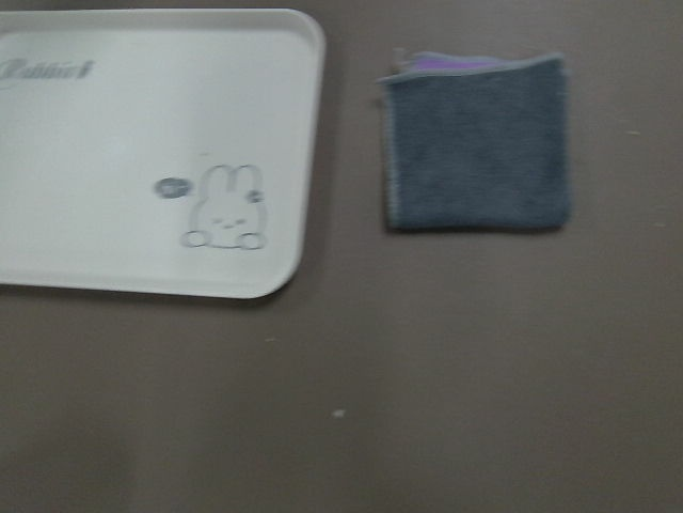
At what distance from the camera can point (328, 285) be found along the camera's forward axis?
345mm

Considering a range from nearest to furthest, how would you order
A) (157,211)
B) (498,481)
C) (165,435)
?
(498,481), (165,435), (157,211)

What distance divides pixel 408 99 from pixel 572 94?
0.12 m

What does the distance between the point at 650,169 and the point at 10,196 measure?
0.47 metres

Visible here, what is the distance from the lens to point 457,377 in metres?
0.33

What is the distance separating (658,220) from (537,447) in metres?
0.17

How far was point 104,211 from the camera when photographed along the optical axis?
37.2 centimetres

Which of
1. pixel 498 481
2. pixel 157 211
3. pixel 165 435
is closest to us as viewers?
pixel 498 481

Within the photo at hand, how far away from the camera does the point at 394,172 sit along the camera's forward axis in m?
0.34

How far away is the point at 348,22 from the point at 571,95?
17.5 cm

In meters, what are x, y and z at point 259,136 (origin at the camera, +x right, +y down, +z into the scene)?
(-0.062, -0.089, 0.371)

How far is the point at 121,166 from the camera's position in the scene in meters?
0.38

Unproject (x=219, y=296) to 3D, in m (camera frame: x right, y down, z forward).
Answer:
(-0.086, 0.029, 0.342)

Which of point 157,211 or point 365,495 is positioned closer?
point 365,495

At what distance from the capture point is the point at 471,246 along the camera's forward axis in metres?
0.34

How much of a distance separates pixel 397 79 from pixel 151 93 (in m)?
0.19

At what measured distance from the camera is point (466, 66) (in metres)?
0.35

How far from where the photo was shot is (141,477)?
0.33 m

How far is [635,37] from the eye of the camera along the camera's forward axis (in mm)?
357

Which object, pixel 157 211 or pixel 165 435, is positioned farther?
pixel 157 211

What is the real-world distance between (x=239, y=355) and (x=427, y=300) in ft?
0.44

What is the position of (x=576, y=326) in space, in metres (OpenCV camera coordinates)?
(0.153, 0.047, 0.324)

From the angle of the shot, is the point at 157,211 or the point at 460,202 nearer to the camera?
the point at 460,202
